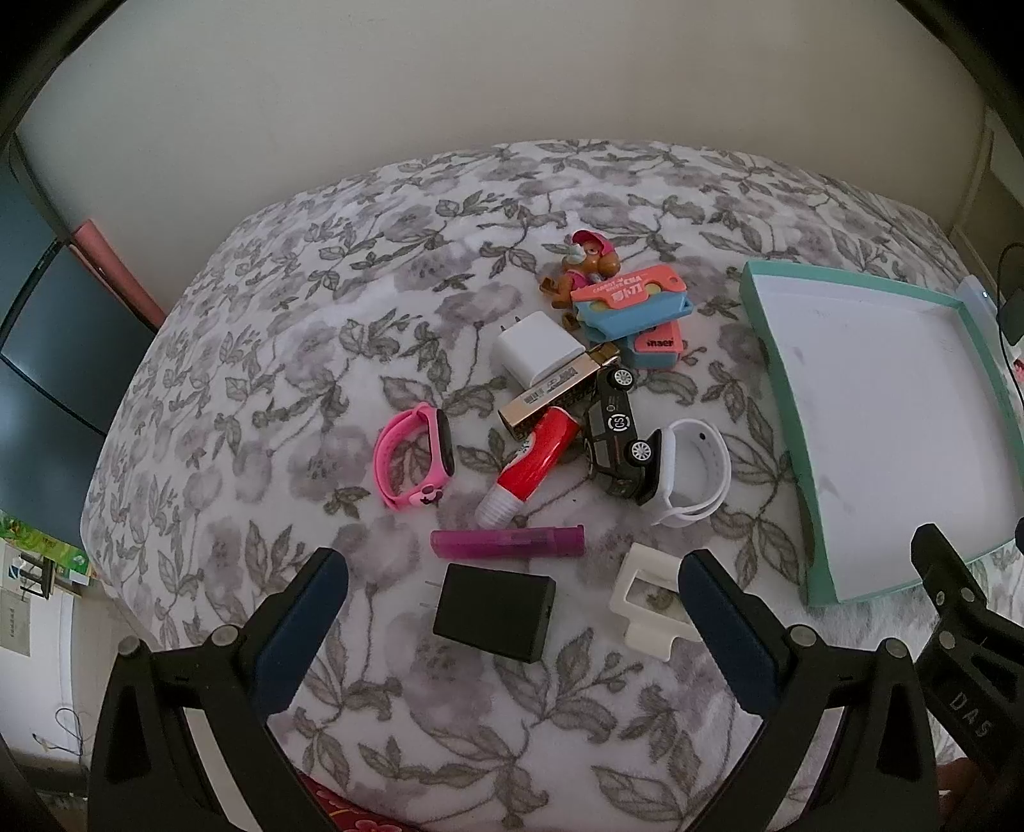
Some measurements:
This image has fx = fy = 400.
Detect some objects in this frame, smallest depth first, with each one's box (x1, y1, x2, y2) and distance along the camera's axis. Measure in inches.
1. white plastic holder: [609, 543, 702, 662]; 6.1 in
2. black box: [433, 564, 556, 663]; 6.6 in
3. black toy car: [583, 365, 660, 503]; 7.2 in
4. purple marker: [430, 525, 584, 559]; 7.4 in
5. white watch: [641, 418, 732, 528]; 8.1 in
6. red tube: [476, 407, 579, 529]; 8.2 in
7. pink wristband: [373, 403, 454, 510]; 8.5 in
8. beige rectangular box: [499, 342, 620, 439]; 8.7 in
9. white power adapter: [494, 311, 584, 389]; 9.1 in
10. brown toy figurine: [540, 230, 620, 309]; 9.9 in

